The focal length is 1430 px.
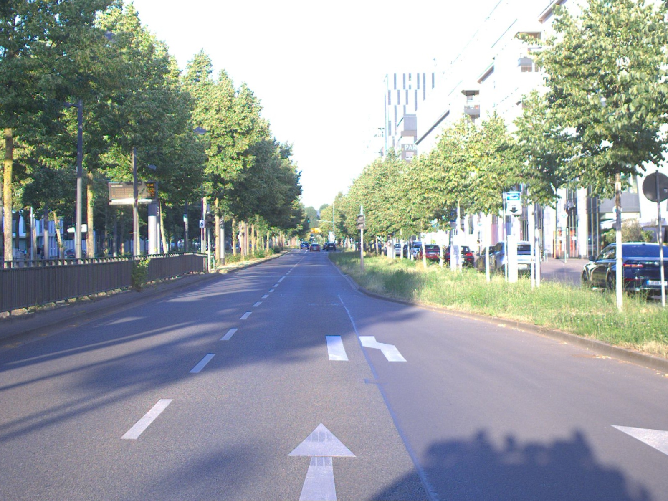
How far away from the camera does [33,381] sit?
1610 centimetres

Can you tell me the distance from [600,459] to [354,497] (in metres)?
2.54

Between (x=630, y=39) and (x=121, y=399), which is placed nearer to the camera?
(x=121, y=399)

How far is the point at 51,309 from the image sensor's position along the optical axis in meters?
27.1

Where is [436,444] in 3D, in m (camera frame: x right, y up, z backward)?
(0.82, -1.53, -11.37)

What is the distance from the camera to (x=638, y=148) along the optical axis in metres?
26.7

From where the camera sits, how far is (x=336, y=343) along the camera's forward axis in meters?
23.1

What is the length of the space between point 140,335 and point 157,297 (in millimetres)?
14398

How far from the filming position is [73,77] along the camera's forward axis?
27796mm

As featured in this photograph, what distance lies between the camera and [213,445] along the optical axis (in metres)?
11.1

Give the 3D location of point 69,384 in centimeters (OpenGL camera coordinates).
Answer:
(-293, -148, -1583)

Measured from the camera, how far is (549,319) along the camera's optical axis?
26290 mm

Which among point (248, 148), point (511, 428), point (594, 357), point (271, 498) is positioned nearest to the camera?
point (271, 498)

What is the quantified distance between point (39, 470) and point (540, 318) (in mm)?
18214

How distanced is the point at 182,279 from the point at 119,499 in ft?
141

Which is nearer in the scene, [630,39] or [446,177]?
[630,39]

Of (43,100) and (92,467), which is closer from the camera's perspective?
(92,467)

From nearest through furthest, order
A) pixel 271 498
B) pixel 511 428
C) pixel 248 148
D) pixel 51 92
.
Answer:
pixel 271 498 → pixel 511 428 → pixel 51 92 → pixel 248 148

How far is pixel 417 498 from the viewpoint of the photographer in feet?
29.0

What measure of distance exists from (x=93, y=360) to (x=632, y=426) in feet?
28.1

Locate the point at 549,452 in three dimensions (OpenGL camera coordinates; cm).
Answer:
(168, -156, -1118)

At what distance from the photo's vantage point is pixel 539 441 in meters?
11.8

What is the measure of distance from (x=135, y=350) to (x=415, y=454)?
421 inches
